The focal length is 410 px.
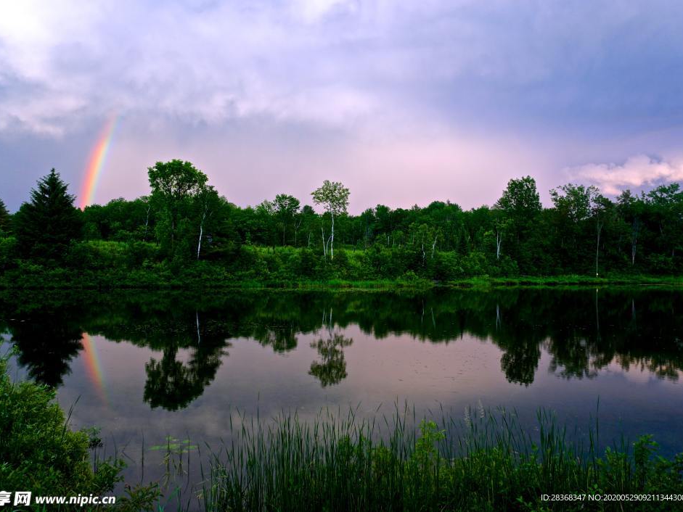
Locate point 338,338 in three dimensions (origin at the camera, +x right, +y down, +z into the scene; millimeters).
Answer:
(-144, 3734, 18499)

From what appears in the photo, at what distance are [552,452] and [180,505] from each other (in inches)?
199

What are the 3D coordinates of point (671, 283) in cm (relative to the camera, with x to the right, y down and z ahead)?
(4174, 355, 5253)

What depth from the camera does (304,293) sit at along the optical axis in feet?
121

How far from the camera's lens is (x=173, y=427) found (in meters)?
8.36

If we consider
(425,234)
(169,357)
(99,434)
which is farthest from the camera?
(425,234)

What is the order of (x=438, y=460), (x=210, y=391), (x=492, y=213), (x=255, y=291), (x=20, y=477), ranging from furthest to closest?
(x=492, y=213)
(x=255, y=291)
(x=210, y=391)
(x=438, y=460)
(x=20, y=477)

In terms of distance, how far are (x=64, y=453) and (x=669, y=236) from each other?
75.1m

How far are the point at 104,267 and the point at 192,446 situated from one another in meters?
37.3

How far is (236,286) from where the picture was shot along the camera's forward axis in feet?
132

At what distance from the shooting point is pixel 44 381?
11385 mm

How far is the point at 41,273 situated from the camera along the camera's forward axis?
35093 millimetres

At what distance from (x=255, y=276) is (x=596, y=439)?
121 ft

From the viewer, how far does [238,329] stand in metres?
19.9

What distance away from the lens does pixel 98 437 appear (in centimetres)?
766

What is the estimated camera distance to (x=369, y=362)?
14.3m

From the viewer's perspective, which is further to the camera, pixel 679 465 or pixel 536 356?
pixel 536 356

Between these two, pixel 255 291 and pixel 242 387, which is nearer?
pixel 242 387

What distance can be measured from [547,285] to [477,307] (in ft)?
86.5

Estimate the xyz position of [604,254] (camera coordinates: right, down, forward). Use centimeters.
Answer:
(3891, -25, 6139)

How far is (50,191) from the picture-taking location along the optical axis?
37.3 m

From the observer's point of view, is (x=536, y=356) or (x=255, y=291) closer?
(x=536, y=356)

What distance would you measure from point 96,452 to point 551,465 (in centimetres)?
716
